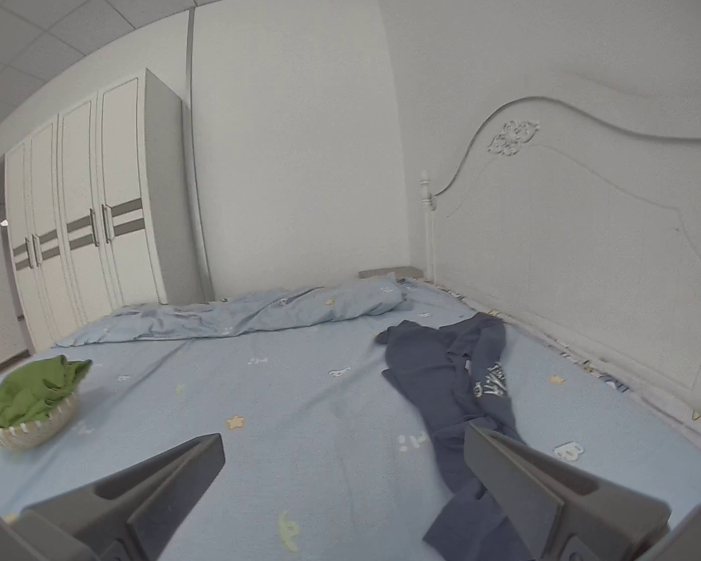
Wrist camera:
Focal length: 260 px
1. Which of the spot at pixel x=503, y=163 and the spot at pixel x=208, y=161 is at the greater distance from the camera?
spot at pixel x=208, y=161
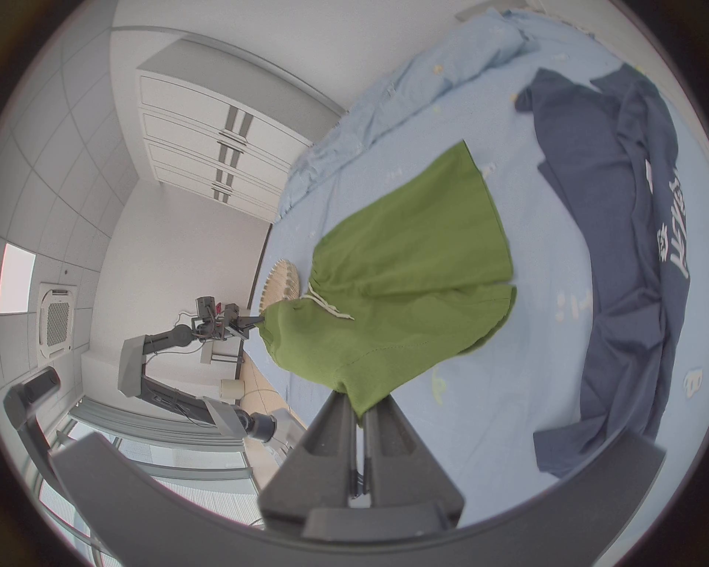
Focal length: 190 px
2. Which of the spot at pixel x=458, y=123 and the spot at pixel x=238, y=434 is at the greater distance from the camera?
spot at pixel x=238, y=434
